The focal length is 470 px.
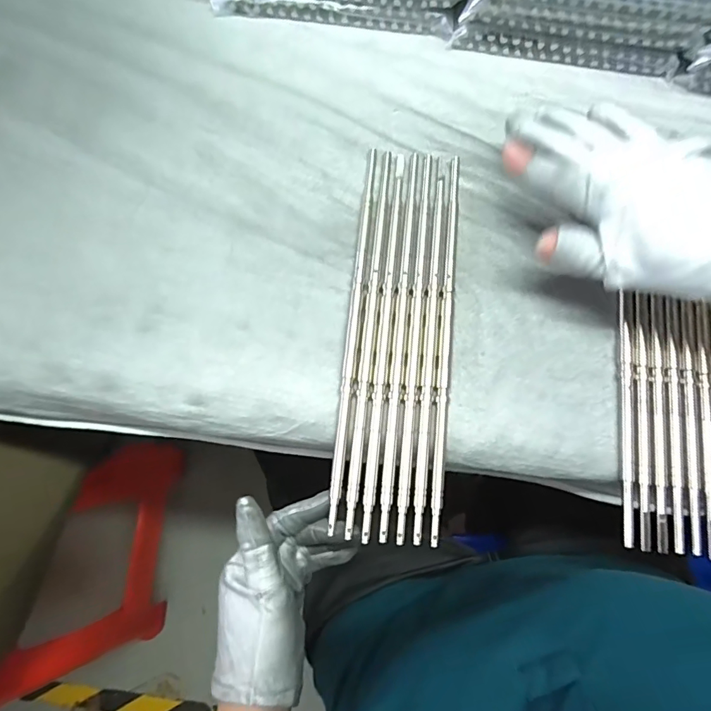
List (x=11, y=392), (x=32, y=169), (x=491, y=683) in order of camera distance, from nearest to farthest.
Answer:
(x=491, y=683) → (x=11, y=392) → (x=32, y=169)

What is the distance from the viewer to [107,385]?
29.3cm

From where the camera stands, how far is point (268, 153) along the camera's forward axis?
34.4 centimetres

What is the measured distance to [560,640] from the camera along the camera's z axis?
0.685ft

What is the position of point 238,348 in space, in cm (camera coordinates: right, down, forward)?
(-7.6, -0.4, 30.5)

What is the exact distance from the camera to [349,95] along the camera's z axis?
36.0cm

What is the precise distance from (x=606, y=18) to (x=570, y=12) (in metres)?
0.026

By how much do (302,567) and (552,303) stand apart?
250mm

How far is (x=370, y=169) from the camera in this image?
1.120ft

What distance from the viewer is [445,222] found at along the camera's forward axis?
0.331m

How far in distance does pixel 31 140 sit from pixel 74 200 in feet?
0.204

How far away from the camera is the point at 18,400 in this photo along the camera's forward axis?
1.023ft

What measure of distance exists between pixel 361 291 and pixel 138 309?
148 millimetres

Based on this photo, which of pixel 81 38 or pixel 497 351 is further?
pixel 81 38

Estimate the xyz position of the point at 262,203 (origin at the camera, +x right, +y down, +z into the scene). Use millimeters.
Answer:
(-66, -107, 334)

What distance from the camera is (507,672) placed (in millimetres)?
207

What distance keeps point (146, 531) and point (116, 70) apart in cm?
79.6

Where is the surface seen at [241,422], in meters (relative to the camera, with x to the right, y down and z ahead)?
(-0.072, 0.043, 0.297)

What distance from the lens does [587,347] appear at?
0.312 m

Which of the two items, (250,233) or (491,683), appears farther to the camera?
(250,233)

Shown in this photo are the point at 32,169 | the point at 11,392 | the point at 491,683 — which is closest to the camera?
the point at 491,683

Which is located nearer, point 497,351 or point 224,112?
point 497,351

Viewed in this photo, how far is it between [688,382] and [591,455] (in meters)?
0.080
